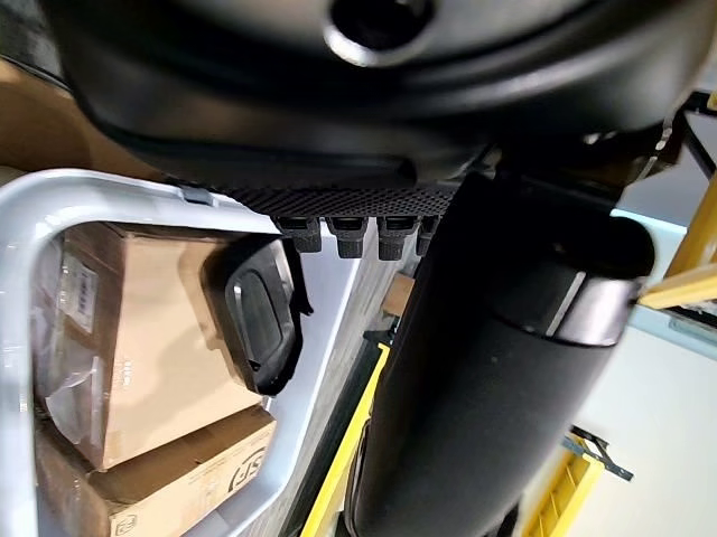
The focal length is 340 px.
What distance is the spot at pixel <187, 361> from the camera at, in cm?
about 41.9 cm

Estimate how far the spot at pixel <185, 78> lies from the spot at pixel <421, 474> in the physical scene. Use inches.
about 3.3 in

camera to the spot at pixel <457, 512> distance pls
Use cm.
about 7.9 cm

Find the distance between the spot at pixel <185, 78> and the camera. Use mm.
about 44 mm

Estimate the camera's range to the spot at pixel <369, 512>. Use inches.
about 3.6 in

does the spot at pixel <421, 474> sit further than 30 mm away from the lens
yes

